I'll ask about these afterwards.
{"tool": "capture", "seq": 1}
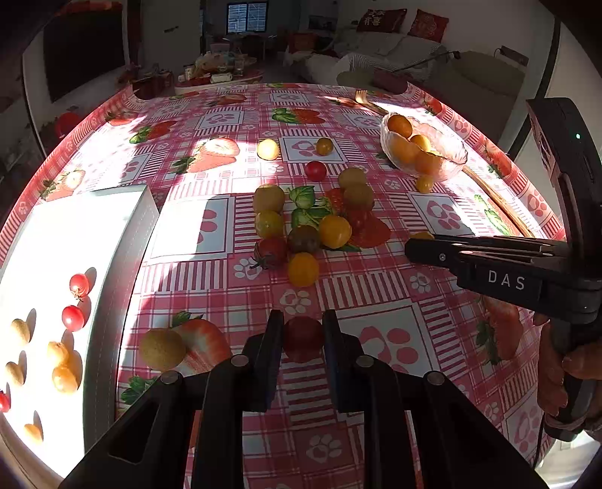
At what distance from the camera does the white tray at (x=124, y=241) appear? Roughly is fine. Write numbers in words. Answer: Twelve centimetres.
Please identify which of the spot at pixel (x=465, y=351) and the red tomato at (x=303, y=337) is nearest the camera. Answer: The red tomato at (x=303, y=337).
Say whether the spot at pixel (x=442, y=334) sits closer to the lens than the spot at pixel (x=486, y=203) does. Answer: Yes.
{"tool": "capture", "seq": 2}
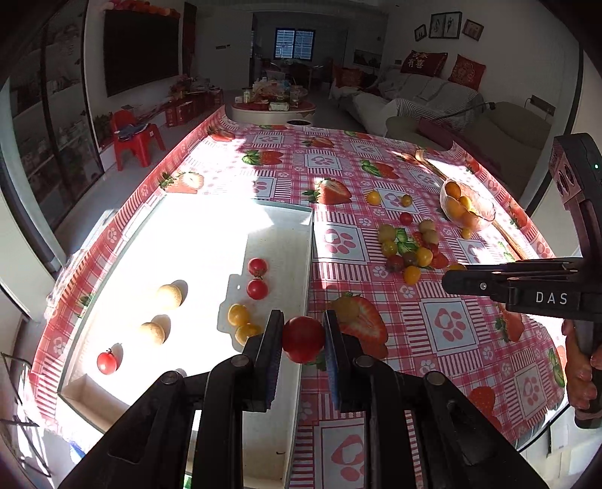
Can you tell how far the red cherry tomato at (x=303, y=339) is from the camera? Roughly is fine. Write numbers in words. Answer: Eleven centimetres.
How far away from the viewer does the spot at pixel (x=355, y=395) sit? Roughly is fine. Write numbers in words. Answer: Six centimetres.
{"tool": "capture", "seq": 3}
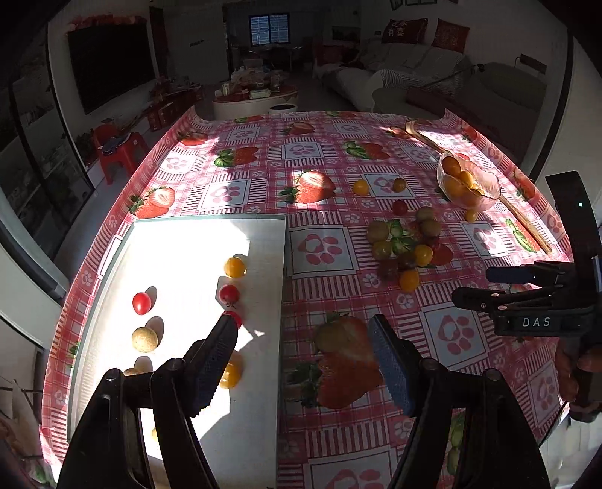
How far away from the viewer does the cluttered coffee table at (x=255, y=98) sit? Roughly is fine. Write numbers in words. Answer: One hundred thirty-eight centimetres.
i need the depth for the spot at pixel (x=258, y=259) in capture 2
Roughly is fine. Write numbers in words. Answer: Twenty-four centimetres.
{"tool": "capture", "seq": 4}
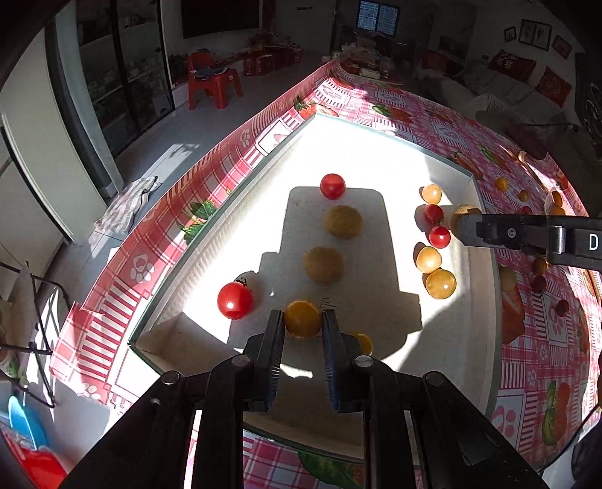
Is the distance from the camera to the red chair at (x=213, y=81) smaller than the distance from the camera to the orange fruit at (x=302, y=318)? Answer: No.
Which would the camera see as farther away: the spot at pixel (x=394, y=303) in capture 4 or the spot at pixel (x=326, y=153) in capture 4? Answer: The spot at pixel (x=326, y=153) in capture 4.
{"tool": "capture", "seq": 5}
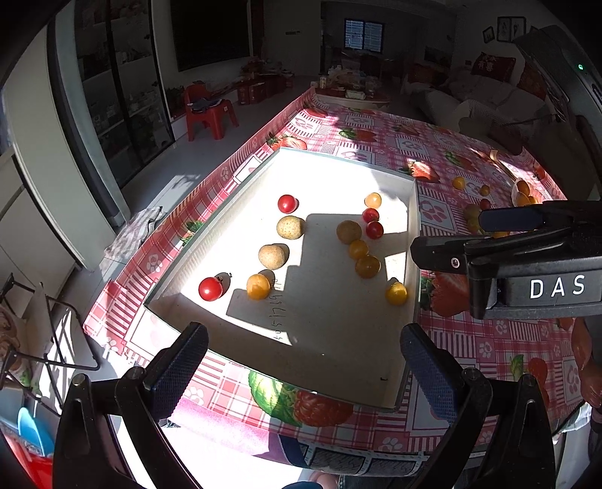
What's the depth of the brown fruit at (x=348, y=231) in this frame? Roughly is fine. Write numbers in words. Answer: Twenty-three centimetres.
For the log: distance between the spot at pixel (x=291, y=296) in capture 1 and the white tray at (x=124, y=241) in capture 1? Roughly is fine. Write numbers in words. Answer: Twelve centimetres.
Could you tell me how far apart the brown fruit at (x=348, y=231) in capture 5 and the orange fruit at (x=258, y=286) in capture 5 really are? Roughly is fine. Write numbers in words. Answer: Ten centimetres.
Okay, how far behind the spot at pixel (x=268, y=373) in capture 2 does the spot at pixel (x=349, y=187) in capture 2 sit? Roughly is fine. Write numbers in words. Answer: Thirty-two centimetres.
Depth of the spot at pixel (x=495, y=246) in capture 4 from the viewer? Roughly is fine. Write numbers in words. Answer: Ten centimetres.
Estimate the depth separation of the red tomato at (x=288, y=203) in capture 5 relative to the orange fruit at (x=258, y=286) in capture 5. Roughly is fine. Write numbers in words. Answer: Seven centimetres.
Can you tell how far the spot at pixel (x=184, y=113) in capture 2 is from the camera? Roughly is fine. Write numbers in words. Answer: Two hundred thirty-one centimetres.
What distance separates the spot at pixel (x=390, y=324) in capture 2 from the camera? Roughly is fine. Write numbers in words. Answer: Twenty-two centimetres.
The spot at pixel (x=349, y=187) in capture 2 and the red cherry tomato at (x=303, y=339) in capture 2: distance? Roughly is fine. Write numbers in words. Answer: Thirty-four centimetres.
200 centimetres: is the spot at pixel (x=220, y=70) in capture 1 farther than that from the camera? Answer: No.
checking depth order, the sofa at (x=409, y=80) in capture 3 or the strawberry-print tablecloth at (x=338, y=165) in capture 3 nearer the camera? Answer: The strawberry-print tablecloth.
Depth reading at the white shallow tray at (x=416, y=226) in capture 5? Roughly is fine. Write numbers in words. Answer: Twenty-three centimetres.
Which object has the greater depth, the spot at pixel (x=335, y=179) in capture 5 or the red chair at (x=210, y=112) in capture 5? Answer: The red chair at (x=210, y=112) in capture 5.
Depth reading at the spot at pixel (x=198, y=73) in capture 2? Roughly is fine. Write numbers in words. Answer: Three hundred eighteen centimetres.
